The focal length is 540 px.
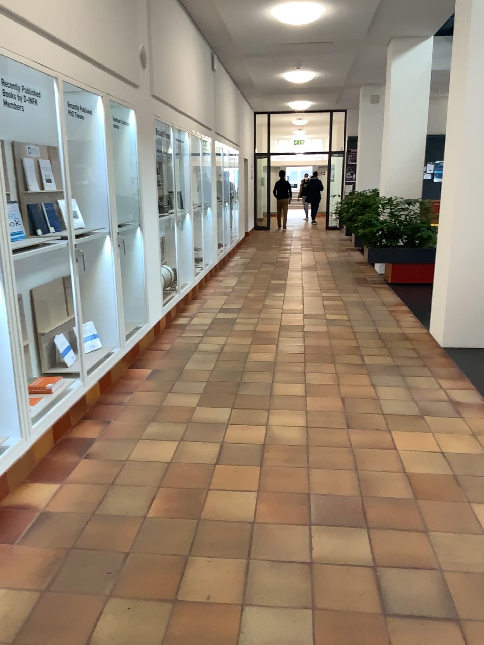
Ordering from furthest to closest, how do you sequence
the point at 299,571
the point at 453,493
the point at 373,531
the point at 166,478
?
1. the point at 166,478
2. the point at 453,493
3. the point at 373,531
4. the point at 299,571

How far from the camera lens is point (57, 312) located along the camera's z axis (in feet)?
12.5

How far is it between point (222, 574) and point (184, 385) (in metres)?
2.10

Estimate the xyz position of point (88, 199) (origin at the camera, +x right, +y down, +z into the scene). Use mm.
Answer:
(-1169, -891, 4098)

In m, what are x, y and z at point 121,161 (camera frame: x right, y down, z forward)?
(-1.04, -1.34, 4.64)

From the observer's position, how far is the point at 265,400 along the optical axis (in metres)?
3.80

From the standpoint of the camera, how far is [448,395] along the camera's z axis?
3805 mm

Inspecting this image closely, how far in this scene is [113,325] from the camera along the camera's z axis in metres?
4.49

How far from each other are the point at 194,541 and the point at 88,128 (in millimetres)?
3072

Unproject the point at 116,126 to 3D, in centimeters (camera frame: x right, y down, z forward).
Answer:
(-106, -160, 452)

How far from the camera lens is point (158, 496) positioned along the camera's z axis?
264 cm

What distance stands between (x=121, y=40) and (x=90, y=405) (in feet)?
9.33

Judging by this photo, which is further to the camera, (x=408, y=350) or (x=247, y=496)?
(x=408, y=350)

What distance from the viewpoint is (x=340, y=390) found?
394cm

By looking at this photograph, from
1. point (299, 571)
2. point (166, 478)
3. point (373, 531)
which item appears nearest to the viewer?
point (299, 571)

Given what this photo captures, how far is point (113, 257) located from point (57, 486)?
2.21m

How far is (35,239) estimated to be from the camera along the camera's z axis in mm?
3186

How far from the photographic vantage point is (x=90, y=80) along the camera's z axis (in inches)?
142

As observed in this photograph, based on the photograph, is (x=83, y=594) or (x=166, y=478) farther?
(x=166, y=478)

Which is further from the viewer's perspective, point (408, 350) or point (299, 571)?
point (408, 350)

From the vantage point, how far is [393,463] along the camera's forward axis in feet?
9.53

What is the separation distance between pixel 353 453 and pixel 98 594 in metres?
1.57

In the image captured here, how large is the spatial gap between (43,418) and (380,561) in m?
2.03
